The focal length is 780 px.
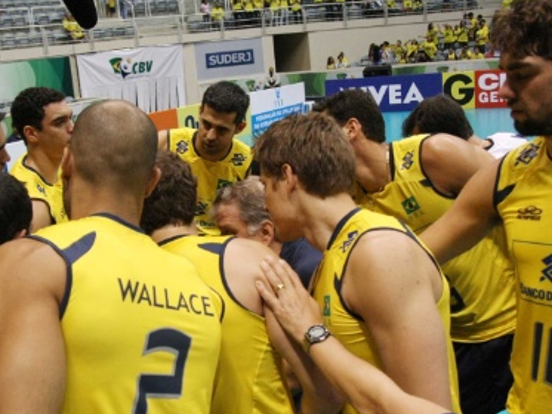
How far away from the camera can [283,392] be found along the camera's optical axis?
2.60 meters

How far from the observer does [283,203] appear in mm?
2582

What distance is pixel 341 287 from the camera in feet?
7.77

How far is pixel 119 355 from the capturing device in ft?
6.10

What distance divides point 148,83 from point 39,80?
3.91m

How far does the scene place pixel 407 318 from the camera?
221cm

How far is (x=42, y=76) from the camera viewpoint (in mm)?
21511

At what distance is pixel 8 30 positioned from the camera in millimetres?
23327

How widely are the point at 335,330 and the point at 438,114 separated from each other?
10.3 ft

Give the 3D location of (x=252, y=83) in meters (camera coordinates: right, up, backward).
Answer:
(-0.78, 4.06, -25.79)

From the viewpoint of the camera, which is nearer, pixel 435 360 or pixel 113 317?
pixel 113 317

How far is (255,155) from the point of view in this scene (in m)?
2.76

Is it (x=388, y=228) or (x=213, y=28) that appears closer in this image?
(x=388, y=228)

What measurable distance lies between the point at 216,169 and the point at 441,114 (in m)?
1.66

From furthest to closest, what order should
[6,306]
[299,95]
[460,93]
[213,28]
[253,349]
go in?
[213,28]
[460,93]
[299,95]
[253,349]
[6,306]

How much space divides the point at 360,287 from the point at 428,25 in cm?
3323

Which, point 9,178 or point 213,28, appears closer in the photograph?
point 9,178

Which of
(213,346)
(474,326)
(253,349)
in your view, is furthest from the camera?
(474,326)

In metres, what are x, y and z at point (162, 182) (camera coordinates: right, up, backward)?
(-0.38, 0.08, -2.62)

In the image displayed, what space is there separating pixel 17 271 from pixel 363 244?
100 cm

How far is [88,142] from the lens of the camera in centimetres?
204

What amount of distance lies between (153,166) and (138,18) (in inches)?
1019

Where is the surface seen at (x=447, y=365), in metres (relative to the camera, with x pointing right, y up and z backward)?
(0.49, -0.45, -2.27)
